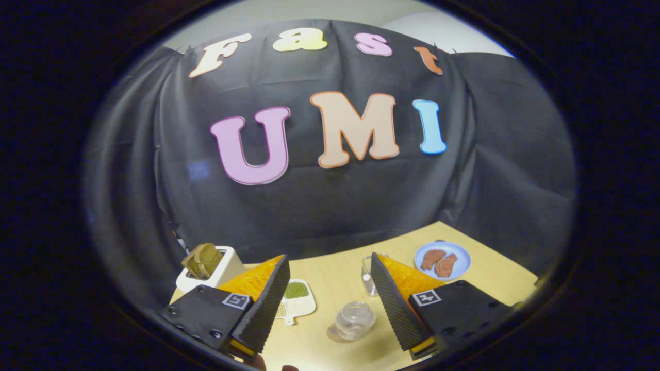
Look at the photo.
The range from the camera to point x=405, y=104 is 623 mm.
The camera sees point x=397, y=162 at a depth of 663 mm.
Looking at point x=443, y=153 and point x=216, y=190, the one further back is point x=443, y=153.
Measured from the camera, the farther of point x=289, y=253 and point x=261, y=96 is point x=289, y=253.
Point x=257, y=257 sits 598 mm from the camera.
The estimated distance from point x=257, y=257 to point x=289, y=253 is 141 mm.
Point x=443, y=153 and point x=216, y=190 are 1048 mm apart.
